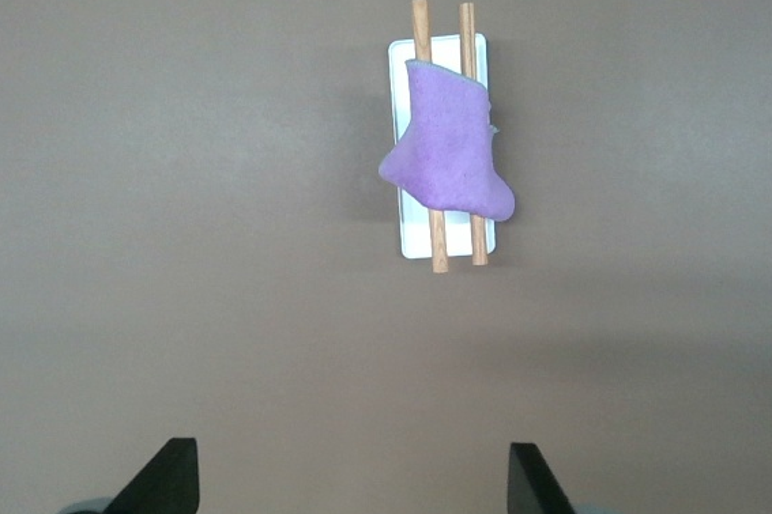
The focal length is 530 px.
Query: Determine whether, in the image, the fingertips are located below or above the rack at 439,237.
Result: below
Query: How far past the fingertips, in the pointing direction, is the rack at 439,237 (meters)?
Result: 0.325 m
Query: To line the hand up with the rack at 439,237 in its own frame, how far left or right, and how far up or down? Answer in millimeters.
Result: right 56 mm and up 67 mm
